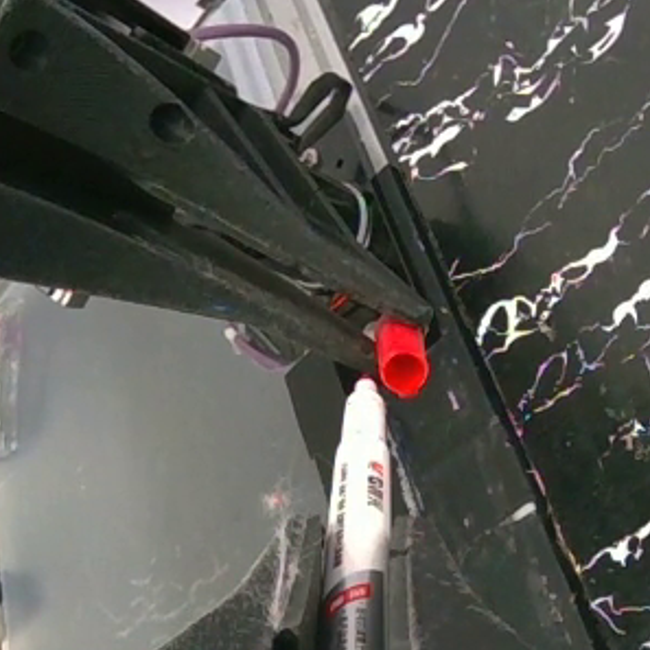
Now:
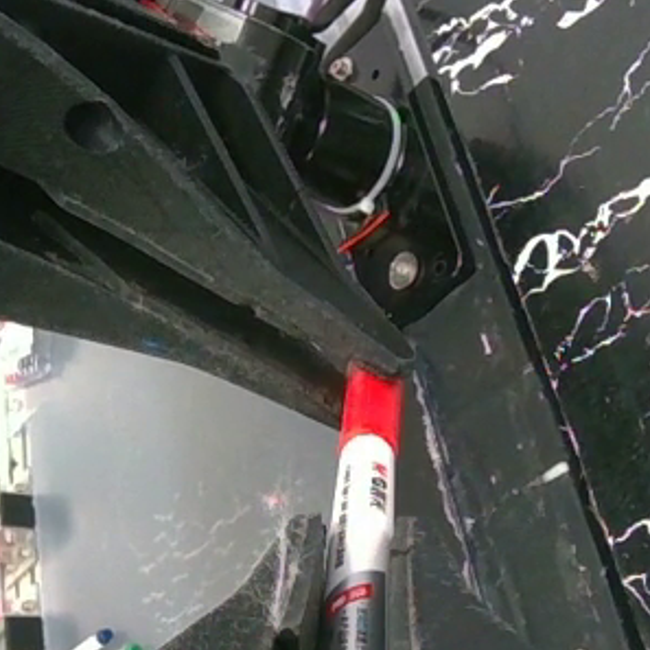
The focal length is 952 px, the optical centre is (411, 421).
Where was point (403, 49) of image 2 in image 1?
[365, 141]
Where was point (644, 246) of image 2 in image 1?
[594, 307]
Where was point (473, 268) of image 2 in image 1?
[439, 333]
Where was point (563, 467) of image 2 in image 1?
[530, 506]
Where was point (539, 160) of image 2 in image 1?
[495, 236]
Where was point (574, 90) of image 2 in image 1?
[524, 175]
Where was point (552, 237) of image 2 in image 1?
[511, 303]
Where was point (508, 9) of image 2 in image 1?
[461, 106]
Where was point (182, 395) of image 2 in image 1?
[156, 463]
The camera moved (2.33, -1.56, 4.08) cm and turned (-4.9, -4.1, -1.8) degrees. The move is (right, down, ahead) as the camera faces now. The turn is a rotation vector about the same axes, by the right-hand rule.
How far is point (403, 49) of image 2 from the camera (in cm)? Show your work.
In image 1: (365, 141)
Lens distortion: small
Corrected for the turn = (365, 141) rotated by (4.9, 4.1, 1.8) degrees = (443, 50)
Shift in x = 443 - 403 = 40 px
Pixels from centre = 443 - 411 = 32 px
Depth = (focal length × move right - pixels from centre × move ahead) / shift = (952 × 2.33 - 32 × 4.08) / 40 = (2218.16 - 130.56) / 40 = 2087.6 / 40 = 52.2 cm
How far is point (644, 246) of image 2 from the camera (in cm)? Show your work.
In image 1: (594, 307)
Lens distortion: small
Corrected for the turn = (594, 307) rotated by (4.9, 4.1, 1.8) degrees = (674, 228)
Shift in x = 674 - 644 = 30 px
Pixels from centre = 674 - 411 = 263 px
Depth = (focal length × move right - pixels from centre × move ahead) / shift = (952 × 2.33 - 263 × 4.08) / 30 = (2218.16 - 1073.04) / 30 = 1145.12 / 30 = 38.2 cm
